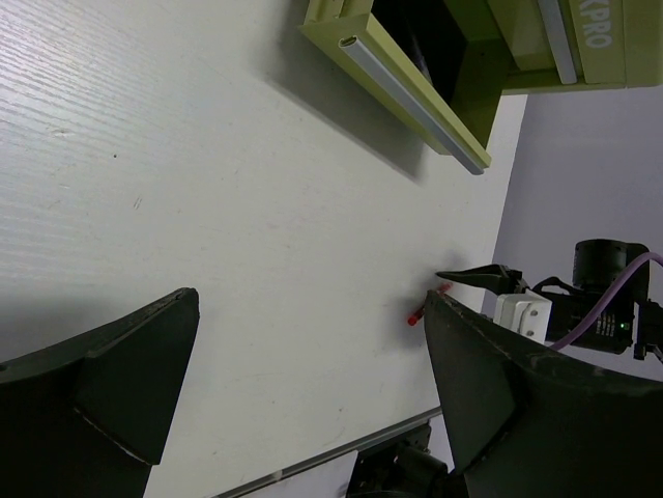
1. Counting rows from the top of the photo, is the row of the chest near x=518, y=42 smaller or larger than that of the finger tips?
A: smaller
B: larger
A: smaller
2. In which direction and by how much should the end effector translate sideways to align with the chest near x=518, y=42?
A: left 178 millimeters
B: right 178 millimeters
B: right 178 millimeters
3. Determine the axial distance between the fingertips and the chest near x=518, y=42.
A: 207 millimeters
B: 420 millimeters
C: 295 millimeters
C: 295 millimeters
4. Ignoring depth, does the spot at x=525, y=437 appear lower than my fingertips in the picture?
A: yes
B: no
A: yes
